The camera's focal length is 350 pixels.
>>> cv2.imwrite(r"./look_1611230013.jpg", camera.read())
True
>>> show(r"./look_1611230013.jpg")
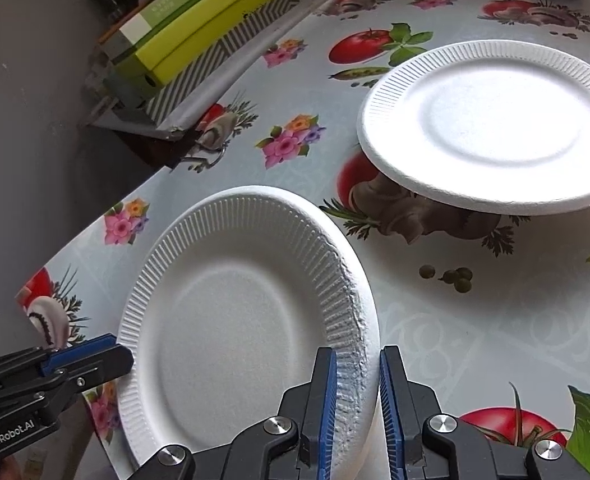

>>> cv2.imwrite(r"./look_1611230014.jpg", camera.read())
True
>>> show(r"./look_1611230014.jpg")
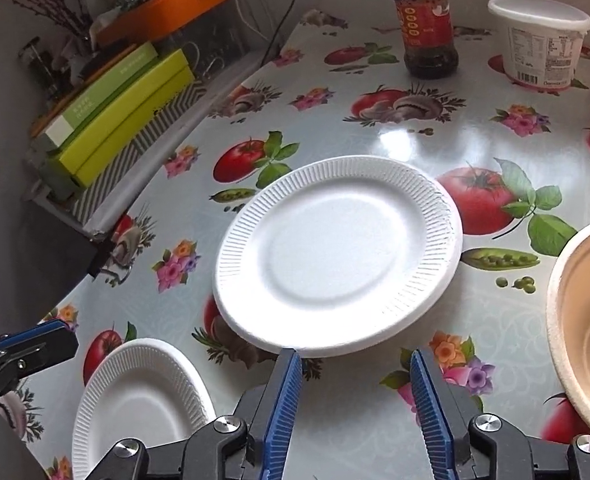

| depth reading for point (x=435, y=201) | 22.4 cm |
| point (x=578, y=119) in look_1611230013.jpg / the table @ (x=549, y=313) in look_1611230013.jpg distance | 12.3 cm |
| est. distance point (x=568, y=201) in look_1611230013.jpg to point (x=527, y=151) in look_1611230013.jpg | 5.2 cm |
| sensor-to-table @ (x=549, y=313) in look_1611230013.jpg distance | 11.3 cm |
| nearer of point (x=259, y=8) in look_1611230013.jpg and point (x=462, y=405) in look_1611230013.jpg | point (x=462, y=405) in look_1611230013.jpg |
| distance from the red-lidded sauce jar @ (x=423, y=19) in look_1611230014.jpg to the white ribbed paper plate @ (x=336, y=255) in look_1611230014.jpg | 27.6 cm |
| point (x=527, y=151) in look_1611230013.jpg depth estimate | 14.9 cm |
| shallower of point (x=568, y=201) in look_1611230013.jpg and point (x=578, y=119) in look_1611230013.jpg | point (x=568, y=201) in look_1611230013.jpg |
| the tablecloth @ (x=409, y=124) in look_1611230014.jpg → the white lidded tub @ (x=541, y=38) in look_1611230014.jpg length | 17.2 cm |
